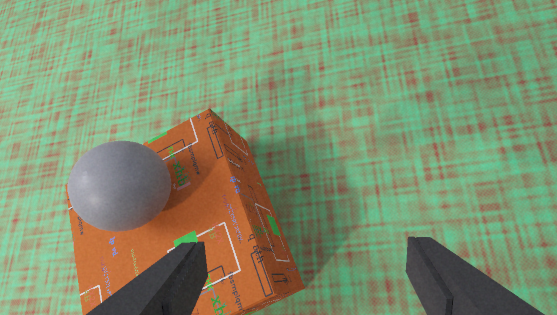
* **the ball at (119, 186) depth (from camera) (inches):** 5
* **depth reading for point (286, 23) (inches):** 10
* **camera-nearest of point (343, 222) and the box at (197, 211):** box at (197, 211)
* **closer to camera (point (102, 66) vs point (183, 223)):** point (183, 223)
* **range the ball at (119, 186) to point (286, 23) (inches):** 7
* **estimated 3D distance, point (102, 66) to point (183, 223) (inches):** 8
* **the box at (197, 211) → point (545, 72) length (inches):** 8
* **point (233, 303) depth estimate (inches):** 6
